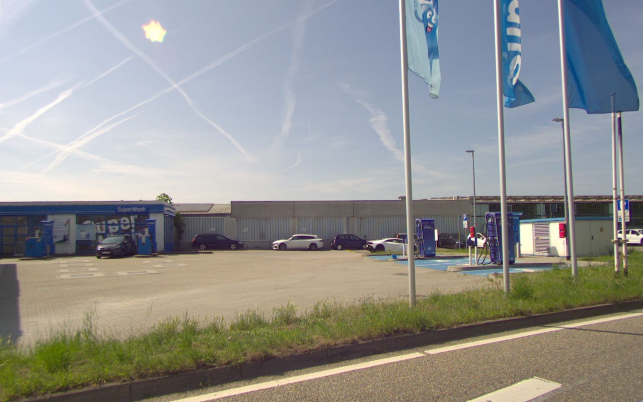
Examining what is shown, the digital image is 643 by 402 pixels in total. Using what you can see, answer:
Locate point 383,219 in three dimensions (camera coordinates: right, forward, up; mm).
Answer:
(6101, 43190, -1861)

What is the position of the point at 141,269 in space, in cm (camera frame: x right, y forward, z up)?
(-809, 1824, -294)

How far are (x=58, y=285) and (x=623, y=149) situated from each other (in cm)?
1715

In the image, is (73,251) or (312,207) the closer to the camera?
(73,251)

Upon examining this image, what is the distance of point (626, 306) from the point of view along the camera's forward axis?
25.5ft

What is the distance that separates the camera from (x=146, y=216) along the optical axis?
31129 millimetres

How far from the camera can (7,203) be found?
29040 mm

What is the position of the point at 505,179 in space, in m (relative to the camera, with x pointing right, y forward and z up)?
(3.50, 8.45, 0.39)

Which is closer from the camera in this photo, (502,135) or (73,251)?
(502,135)

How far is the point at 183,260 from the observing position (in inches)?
947

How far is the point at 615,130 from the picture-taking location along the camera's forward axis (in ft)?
37.7

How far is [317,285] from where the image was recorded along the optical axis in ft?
43.8

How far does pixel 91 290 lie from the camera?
12038 millimetres

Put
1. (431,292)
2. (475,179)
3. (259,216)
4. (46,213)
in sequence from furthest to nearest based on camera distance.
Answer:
(259,216) → (46,213) → (475,179) → (431,292)

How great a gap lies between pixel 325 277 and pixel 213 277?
4183 millimetres

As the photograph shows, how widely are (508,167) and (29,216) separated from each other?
32685 millimetres

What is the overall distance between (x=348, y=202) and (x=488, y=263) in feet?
79.1

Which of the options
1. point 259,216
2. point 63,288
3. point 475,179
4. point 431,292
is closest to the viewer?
point 431,292

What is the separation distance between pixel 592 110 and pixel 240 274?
12.3 m

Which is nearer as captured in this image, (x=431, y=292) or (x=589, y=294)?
(x=589, y=294)

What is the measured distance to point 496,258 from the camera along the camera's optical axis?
19078 mm

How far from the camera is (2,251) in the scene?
94.7ft

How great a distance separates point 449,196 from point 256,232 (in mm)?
24594
